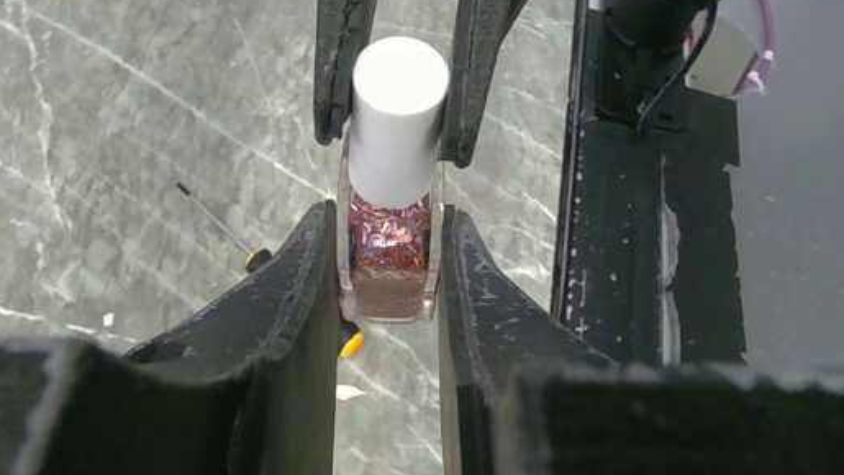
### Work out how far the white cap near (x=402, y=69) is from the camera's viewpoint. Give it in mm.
Around 111 mm.

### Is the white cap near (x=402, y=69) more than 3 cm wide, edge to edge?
no

